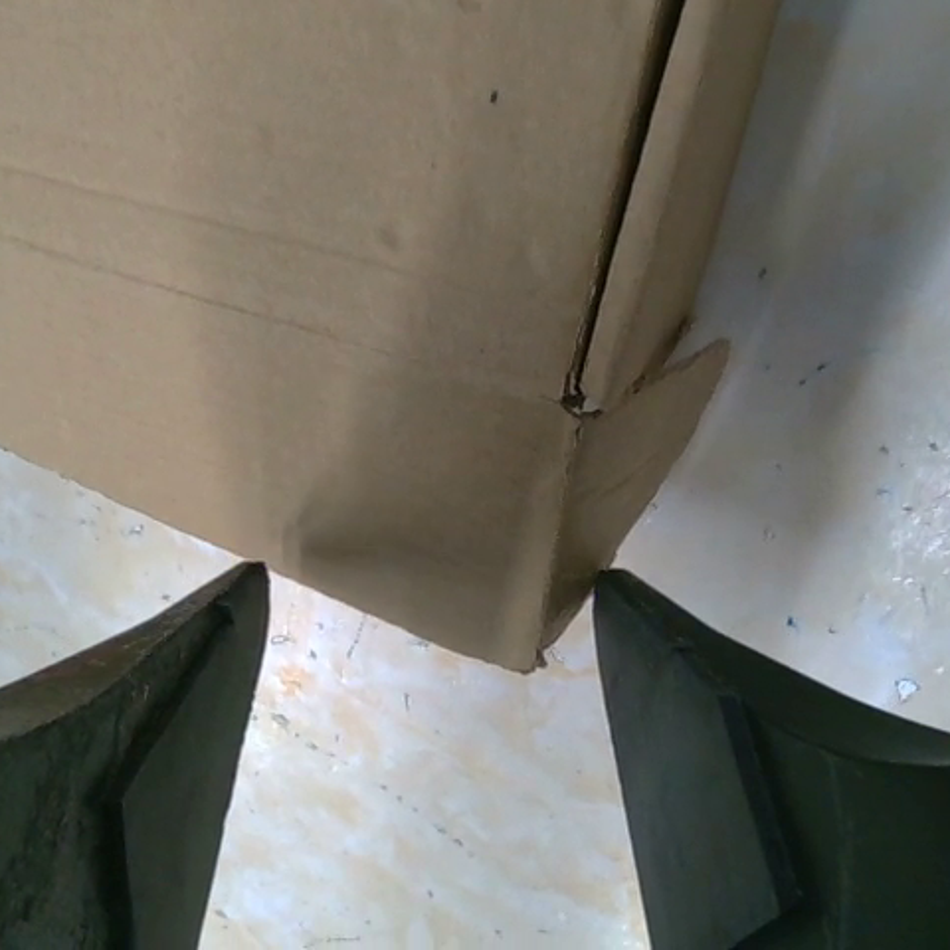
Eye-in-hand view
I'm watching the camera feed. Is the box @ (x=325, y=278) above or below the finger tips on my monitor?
Above
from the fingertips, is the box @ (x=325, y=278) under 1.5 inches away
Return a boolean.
False
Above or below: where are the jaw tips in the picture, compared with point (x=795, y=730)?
Above
